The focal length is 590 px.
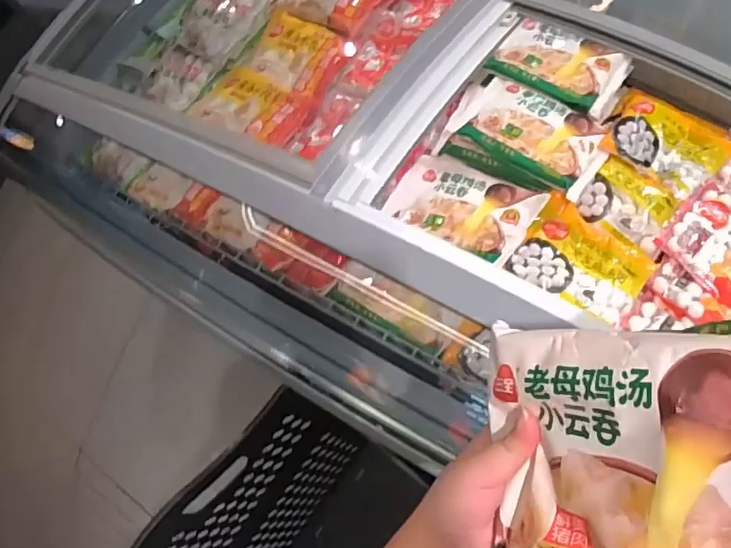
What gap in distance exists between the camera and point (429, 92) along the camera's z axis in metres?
0.591

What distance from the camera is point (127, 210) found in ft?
2.914

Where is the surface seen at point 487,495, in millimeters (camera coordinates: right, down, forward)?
(67, 125, 314)

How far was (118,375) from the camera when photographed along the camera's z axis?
1619 millimetres

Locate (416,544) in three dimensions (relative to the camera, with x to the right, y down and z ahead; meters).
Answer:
(0.024, 0.155, 0.319)

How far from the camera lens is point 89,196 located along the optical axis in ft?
3.047

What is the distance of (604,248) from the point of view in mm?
837

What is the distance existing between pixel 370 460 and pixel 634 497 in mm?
1074

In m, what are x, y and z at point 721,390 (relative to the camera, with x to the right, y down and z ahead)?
(0.143, 0.044, 0.205)

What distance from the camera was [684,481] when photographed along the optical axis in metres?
0.209

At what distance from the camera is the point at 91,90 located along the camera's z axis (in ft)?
2.467

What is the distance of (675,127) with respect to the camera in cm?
86.3

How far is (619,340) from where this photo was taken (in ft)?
0.840
